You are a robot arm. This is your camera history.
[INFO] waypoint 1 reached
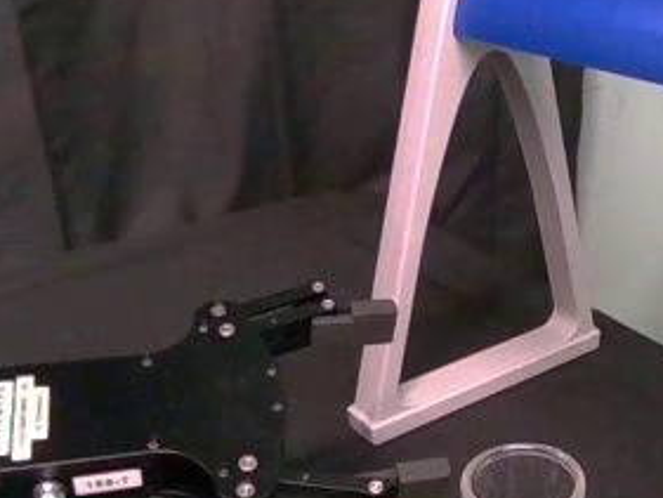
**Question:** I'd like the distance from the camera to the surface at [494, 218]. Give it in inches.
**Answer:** 36.3

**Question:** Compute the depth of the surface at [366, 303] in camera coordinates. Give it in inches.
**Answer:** 14.8

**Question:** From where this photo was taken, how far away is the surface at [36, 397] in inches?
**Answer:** 12.6

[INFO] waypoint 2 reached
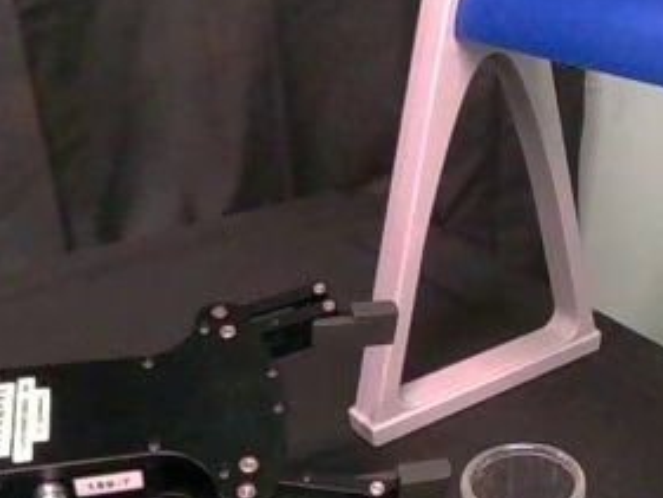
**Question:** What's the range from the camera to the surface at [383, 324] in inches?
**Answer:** 14.8

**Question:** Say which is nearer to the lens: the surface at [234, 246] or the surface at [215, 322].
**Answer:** surface at [215, 322]

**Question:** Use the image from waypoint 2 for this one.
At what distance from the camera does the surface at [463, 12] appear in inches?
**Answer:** 16.9

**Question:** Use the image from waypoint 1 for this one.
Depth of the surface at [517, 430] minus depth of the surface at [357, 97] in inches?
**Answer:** -12.5

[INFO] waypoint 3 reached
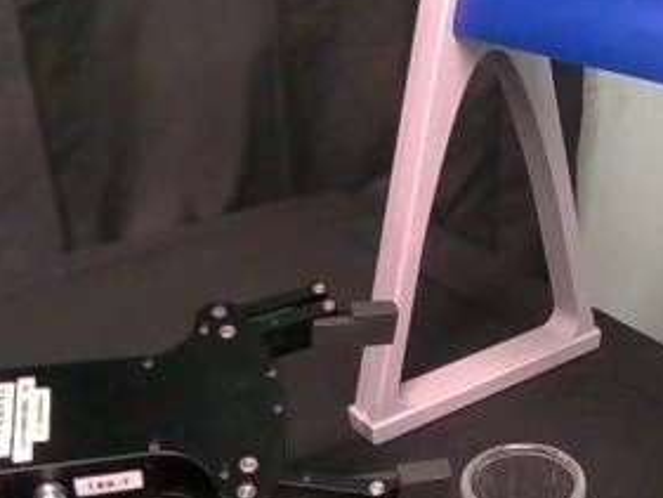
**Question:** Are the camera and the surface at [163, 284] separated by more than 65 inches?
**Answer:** no

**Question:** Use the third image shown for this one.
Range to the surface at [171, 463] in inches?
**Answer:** 12.3

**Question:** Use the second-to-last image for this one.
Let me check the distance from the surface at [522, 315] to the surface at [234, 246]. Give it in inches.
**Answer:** 9.7

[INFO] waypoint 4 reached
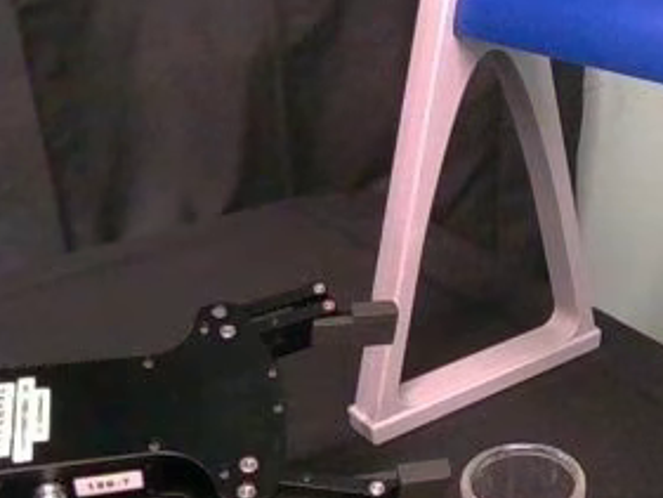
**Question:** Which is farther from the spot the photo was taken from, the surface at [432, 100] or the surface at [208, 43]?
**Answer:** surface at [208, 43]

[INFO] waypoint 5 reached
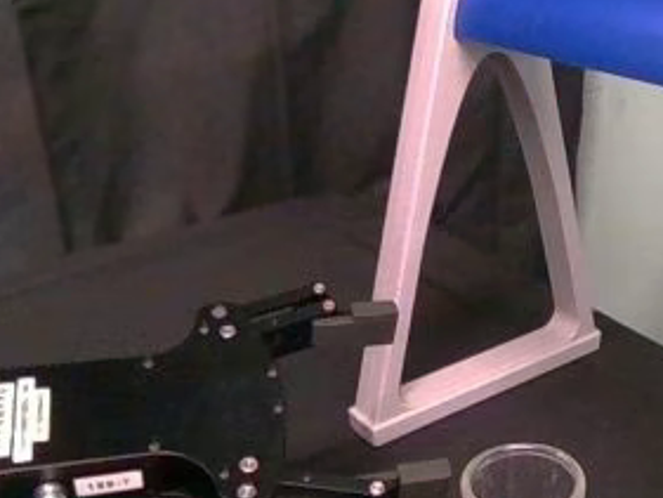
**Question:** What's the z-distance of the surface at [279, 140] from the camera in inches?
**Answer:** 31.7

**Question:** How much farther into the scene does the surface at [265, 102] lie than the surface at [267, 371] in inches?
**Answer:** 17.6

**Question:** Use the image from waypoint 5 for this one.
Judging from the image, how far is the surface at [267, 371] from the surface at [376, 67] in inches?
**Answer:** 20.5

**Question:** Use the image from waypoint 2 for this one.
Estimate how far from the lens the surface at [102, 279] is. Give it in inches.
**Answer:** 28.2

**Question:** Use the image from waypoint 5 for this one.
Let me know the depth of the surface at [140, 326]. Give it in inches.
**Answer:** 25.4

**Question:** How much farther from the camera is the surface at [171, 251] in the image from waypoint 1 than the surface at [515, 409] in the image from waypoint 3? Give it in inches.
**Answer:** 9.1

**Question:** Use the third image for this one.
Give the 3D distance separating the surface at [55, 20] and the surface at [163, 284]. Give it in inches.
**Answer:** 8.0

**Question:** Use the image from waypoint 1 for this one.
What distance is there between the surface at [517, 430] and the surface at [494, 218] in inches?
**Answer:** 17.6

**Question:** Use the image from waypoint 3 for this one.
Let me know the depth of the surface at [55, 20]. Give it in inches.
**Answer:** 27.2

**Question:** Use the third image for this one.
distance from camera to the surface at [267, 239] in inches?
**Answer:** 29.8

